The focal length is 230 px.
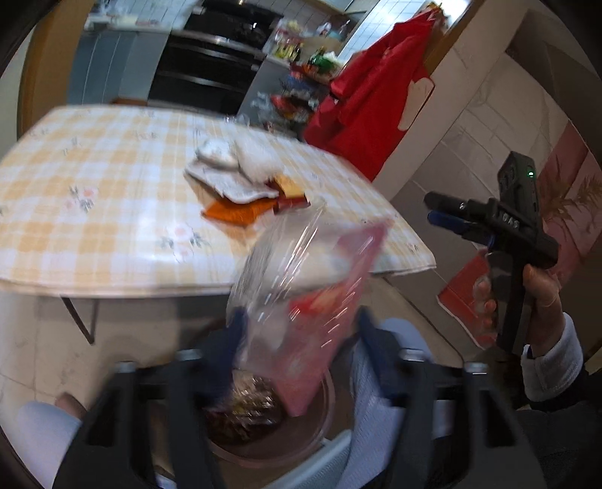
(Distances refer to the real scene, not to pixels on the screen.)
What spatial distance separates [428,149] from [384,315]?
0.928m

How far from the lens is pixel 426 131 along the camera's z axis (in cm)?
92.3

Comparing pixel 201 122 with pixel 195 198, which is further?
pixel 201 122

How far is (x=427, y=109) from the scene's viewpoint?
0.813 meters

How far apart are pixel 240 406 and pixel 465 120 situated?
1494mm

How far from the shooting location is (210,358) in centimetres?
7.6

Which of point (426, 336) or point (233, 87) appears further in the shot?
point (233, 87)

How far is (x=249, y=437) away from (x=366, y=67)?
1.299 metres

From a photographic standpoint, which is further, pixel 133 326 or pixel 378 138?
pixel 378 138

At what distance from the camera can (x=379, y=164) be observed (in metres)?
0.916

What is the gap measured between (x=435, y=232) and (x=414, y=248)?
0.636m

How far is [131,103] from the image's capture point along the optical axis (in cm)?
134.0

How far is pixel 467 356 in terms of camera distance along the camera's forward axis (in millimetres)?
1185

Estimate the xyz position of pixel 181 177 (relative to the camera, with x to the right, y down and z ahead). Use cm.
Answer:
(-20.6, -12.6, 35.3)

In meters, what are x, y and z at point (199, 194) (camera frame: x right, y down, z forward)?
(-0.164, -0.092, 0.348)

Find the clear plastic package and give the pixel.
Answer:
(301,297)

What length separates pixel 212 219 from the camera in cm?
32.5

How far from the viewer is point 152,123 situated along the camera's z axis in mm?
430
